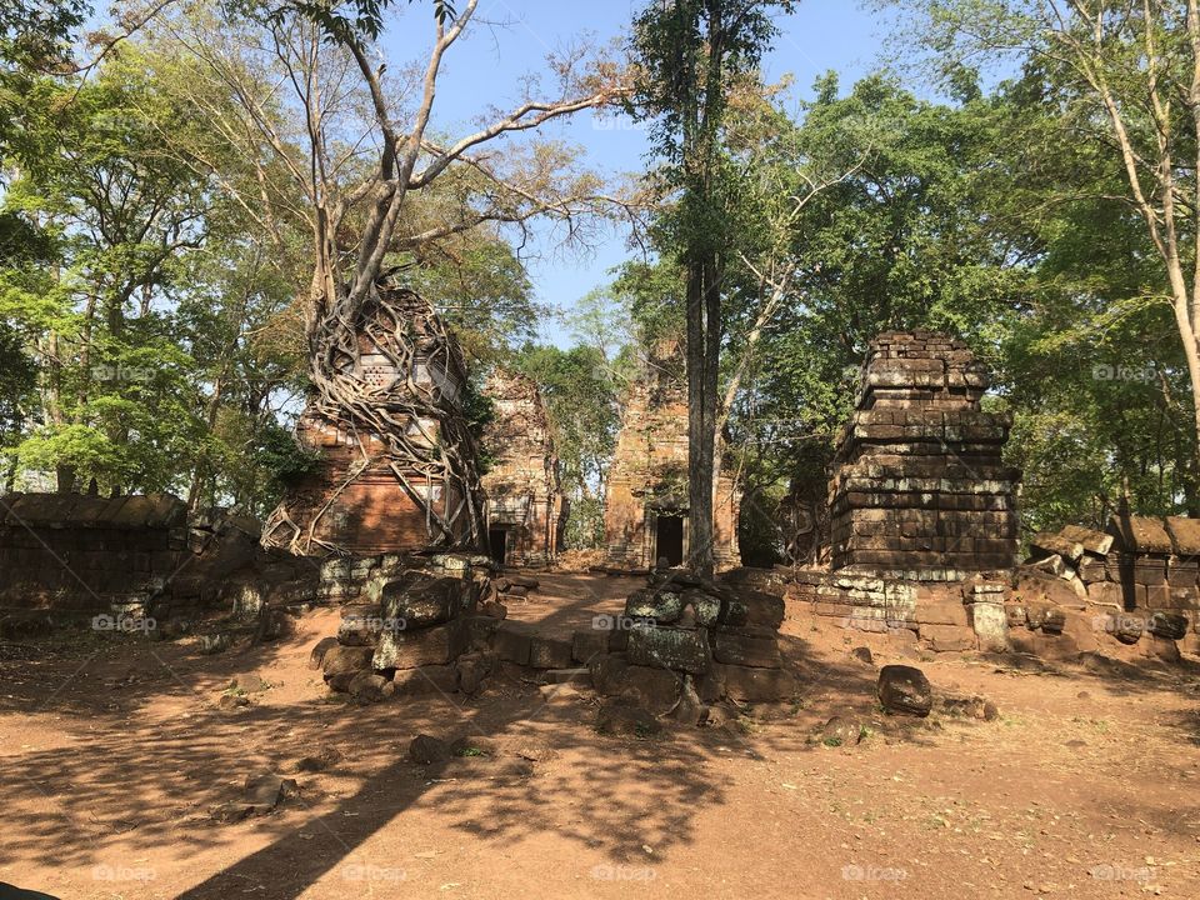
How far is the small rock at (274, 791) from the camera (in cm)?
475.4
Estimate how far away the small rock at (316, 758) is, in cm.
546.5
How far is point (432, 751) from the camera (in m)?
5.602
